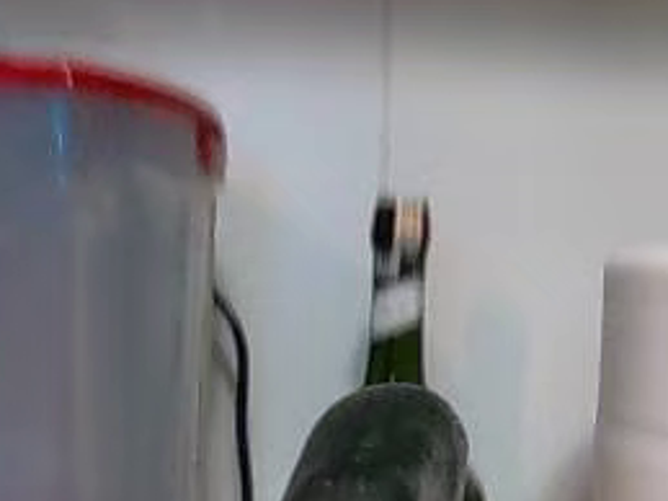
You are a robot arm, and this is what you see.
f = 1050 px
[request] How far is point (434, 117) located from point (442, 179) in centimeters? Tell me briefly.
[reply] Approximately 3.9 centimeters.
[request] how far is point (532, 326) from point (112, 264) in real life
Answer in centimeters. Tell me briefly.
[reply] Estimated: 29.3 centimeters.
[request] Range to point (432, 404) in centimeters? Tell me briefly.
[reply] Roughly 9.5 centimeters.
